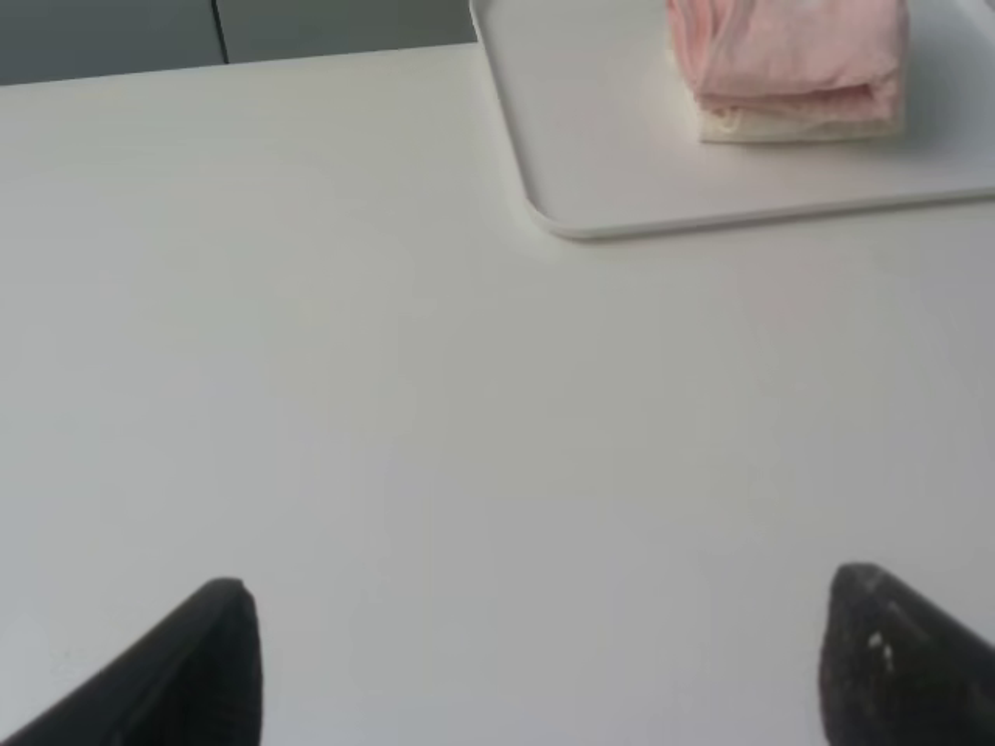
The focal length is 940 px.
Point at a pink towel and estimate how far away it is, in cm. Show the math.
Location: (793, 38)
Edge pixels: (680, 71), (904, 71)
Apparent size = 904 - 680 = 224 px
True size ≈ 12.8 cm
Distance = focal length · true size / apparent size = 940 · 12.8 / 224 = 53.7 cm
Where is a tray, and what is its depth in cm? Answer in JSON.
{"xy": [622, 173], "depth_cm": 58.7}
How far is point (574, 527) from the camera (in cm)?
43.0
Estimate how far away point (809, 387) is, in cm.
48.8
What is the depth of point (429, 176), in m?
0.58
